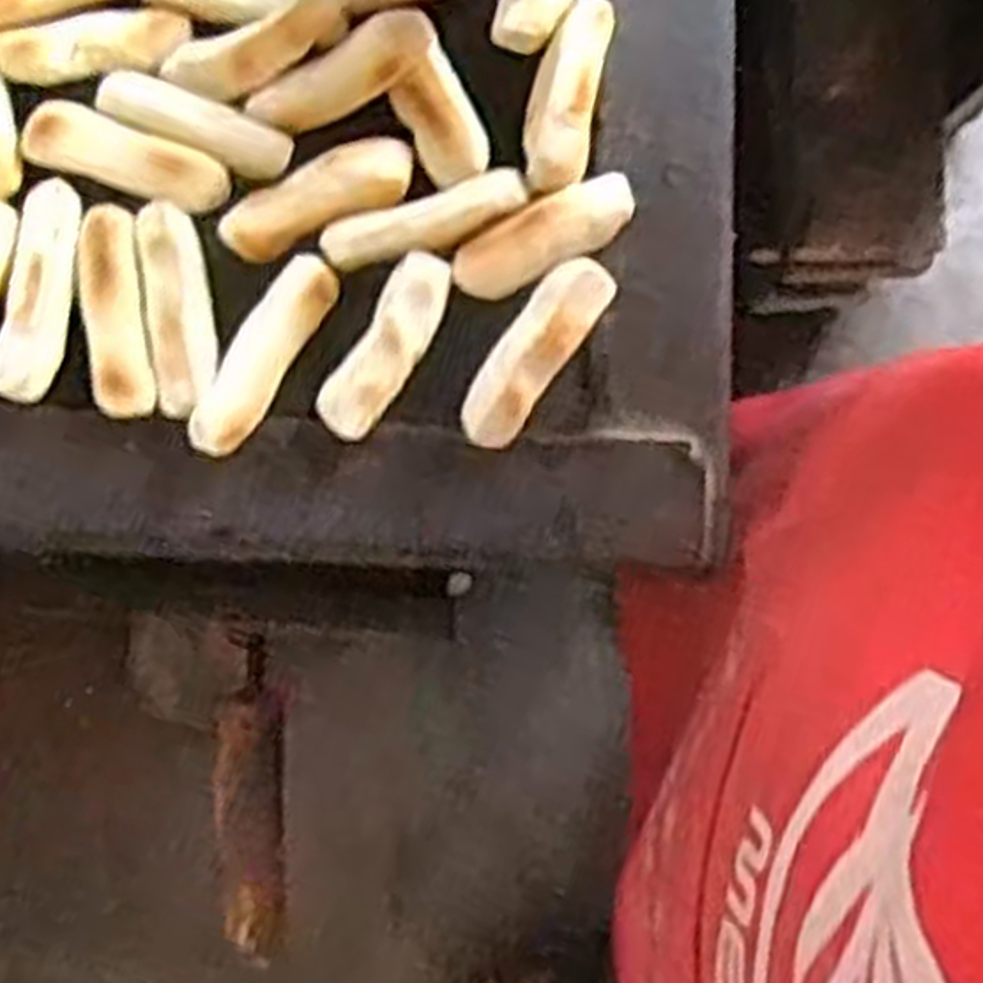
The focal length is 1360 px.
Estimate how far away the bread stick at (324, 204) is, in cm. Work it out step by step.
Edge pixels: (221, 242), (411, 155)
Physical span ≈ 7.0 cm
Span in pixels = √((411 - 221)² + (242 - 155)²) = 209 px
Depth = focal length × physical span / span in pixels = 1360 × 7.0 / 209 = 45.6 cm
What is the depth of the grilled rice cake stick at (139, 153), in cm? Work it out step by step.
Edge pixels: (23, 125), (230, 192)
Physical span ≈ 7.4 cm
Span in pixels = √((230 - 23)² + (192 - 125)²) = 218 px
Depth = focal length × physical span / span in pixels = 1360 × 7.4 / 218 = 46.2 cm
